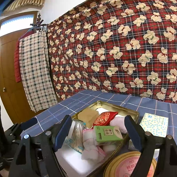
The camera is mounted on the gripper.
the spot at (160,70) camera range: 28.1 centimetres.
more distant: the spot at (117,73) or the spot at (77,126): The spot at (117,73).
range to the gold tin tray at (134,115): 25.2 centimetres.
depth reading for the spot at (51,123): 34.0 centimetres.
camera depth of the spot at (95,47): 47.3 centimetres.
